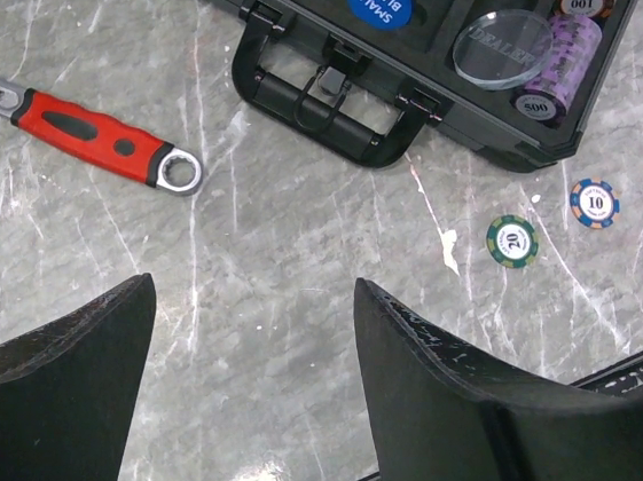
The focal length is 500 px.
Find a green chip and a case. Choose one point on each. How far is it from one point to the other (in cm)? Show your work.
Green chip: pixel (511, 234), depth ≈ 36.9 cm
Case: pixel (296, 13), depth ≈ 32.7 cm
Difference across the image ≈ 22.0 cm
Depth difference = 36.9 - 32.7 = 4.2 cm
Distance = √(difference across the image² + depth difference²) = √(22.0² + 4.2²) = 22.4 cm
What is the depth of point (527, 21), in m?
0.338
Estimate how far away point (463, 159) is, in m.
0.379
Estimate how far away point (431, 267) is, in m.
0.360
